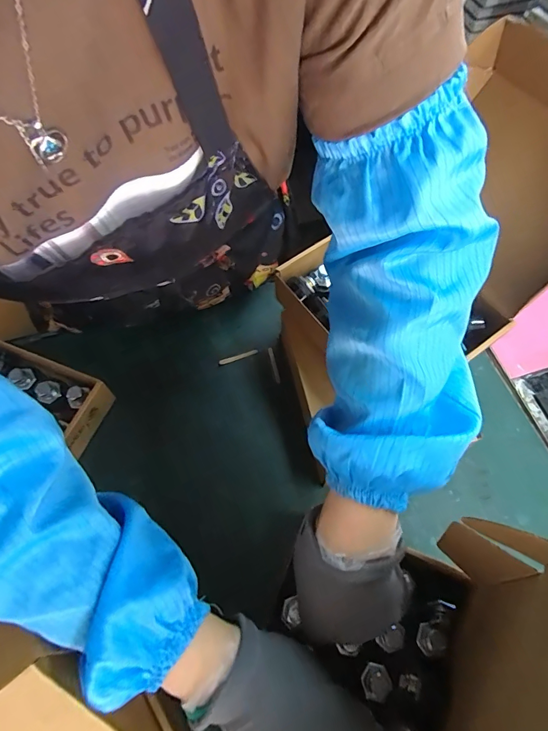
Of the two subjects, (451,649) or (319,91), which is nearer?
(319,91)

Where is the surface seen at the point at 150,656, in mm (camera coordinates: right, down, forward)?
(-75, 176, 236)

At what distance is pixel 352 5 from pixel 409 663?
0.473 metres

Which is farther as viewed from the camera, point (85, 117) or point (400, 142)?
point (400, 142)

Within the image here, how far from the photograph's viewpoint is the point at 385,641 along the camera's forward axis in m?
0.357

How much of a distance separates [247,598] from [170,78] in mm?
410

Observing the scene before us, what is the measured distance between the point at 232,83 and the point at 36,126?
0.329 ft

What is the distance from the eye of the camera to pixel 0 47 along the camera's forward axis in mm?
132

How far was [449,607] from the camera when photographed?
1.189ft

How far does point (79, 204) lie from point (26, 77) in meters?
0.067

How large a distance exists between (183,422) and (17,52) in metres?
0.387

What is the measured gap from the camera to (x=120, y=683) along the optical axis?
223mm

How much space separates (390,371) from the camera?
0.237 metres

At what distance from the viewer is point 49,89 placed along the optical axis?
0.496 feet

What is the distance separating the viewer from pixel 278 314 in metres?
0.561

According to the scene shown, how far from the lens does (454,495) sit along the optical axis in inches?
17.57

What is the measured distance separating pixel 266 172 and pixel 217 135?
4.8 centimetres

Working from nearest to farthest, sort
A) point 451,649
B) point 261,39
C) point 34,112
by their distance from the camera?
point 34,112 < point 261,39 < point 451,649

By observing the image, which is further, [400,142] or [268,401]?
[268,401]

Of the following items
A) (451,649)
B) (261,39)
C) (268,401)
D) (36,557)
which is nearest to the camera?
(261,39)

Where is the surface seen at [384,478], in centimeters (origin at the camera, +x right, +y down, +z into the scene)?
(6.5, 6.7, 22.9)

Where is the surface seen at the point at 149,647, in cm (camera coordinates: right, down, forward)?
(-7.5, 17.1, 23.6)

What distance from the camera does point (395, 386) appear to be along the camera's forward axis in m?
0.237
